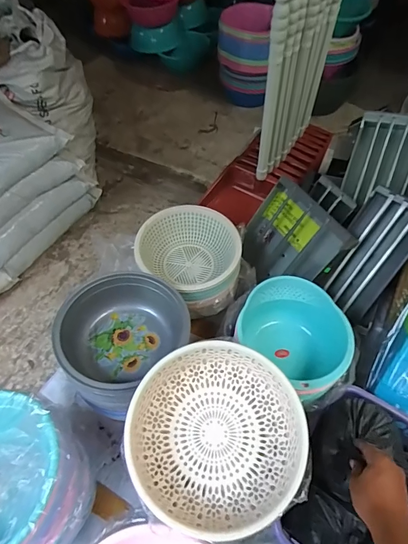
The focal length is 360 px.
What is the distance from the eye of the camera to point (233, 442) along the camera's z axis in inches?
22.71

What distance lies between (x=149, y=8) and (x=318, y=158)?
1478 millimetres

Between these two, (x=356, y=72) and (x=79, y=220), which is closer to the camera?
(x=79, y=220)

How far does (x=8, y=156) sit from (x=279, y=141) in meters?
0.880

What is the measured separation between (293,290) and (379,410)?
0.279 metres

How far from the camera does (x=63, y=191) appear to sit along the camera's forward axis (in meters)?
1.409

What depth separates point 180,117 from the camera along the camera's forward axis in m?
1.984

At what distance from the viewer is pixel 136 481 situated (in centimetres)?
48.4

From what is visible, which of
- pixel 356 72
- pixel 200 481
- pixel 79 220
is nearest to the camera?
pixel 200 481

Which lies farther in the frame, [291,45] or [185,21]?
[185,21]

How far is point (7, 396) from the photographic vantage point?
0.602m

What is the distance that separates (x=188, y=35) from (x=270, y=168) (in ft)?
4.849

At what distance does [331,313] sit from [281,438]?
0.307 meters

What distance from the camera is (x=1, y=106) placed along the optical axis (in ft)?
4.160

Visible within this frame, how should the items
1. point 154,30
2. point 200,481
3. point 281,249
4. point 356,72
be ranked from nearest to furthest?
point 200,481 → point 281,249 → point 356,72 → point 154,30

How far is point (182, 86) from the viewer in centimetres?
215.5

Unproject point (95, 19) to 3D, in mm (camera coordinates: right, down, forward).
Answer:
(-626, -1460, 2100)

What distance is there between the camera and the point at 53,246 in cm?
151.8

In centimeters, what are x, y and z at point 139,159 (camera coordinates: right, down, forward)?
(-33.8, -58.6, 189.1)

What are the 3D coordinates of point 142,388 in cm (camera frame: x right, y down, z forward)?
(-9.1, 17.3, 54.2)

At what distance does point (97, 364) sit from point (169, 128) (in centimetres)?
152.1

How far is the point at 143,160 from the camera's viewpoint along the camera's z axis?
74.72 inches

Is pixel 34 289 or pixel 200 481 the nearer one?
pixel 200 481
